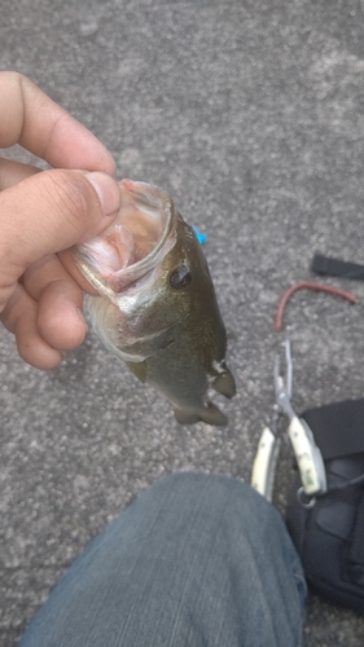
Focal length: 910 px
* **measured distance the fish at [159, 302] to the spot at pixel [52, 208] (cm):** 6.4
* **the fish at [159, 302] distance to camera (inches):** 14.5
